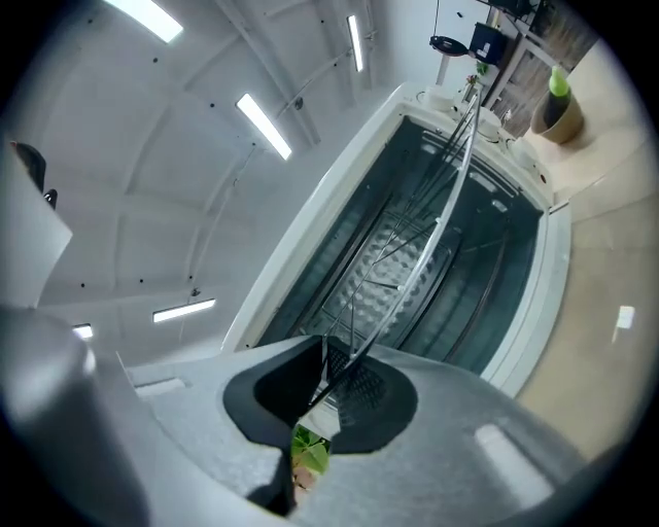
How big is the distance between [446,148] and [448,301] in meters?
0.283

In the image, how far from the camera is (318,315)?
1.239 ft

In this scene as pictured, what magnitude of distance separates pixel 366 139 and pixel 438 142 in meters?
0.098

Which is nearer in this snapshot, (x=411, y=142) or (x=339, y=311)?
(x=411, y=142)

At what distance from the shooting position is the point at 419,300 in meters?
0.328

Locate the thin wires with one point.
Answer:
[400, 248]

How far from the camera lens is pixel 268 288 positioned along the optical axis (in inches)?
5.21

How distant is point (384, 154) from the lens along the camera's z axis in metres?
0.146

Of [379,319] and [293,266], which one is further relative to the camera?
[379,319]

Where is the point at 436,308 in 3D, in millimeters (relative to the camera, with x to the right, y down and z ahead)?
(231, 99, 280)

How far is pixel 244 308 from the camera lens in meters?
0.135

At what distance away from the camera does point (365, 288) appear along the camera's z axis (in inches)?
14.36

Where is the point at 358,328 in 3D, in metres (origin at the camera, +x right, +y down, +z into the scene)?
(0.079, 0.164, 0.355)

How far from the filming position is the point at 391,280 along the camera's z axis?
35.1 cm

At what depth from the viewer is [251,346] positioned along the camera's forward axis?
13.8cm

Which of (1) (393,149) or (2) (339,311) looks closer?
(1) (393,149)

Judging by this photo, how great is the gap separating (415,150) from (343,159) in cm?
12.0

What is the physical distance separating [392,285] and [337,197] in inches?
11.25
